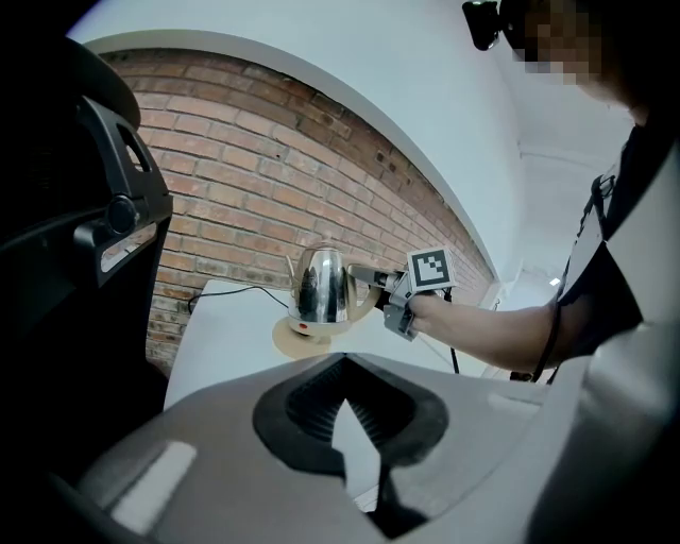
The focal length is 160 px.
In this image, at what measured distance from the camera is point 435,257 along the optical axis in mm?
232

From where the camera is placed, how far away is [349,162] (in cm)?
52.5

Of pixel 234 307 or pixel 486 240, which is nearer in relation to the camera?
pixel 234 307

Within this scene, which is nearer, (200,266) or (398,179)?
(200,266)

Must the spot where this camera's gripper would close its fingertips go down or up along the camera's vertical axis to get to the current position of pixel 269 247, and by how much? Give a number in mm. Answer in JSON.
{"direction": "up", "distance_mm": 137}

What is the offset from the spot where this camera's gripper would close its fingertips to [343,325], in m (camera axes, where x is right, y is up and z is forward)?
(-0.008, -0.067, 0.234)

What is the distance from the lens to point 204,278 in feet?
1.459

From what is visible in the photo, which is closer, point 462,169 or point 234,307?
point 234,307

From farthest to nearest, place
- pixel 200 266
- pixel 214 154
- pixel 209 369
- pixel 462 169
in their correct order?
pixel 462 169
pixel 200 266
pixel 214 154
pixel 209 369

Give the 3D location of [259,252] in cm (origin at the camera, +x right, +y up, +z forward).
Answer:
(-28.6, 6.5, 51.0)

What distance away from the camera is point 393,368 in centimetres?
8.4

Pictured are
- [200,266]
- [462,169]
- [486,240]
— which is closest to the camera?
[200,266]

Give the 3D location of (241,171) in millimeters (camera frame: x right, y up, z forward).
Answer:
(-306, 300, 389)

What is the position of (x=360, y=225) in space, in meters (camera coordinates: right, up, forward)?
(0.071, 0.191, 0.656)

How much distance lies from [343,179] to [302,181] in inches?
6.12

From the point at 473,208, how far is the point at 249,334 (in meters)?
1.253

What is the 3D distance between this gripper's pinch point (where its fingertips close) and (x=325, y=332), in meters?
0.236

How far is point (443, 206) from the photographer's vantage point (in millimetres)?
868

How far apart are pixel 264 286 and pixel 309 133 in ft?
1.835

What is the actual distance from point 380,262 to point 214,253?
0.704 meters

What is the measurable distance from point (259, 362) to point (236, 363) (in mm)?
47

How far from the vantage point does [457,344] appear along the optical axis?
22.1 centimetres

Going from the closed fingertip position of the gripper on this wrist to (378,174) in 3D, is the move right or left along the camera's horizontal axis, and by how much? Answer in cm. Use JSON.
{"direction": "right", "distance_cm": 13.7}

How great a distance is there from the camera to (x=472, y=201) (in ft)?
2.520

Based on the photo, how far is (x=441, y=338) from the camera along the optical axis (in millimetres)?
240

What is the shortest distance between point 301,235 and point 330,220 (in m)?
0.125

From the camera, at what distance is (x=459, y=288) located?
1.507 meters
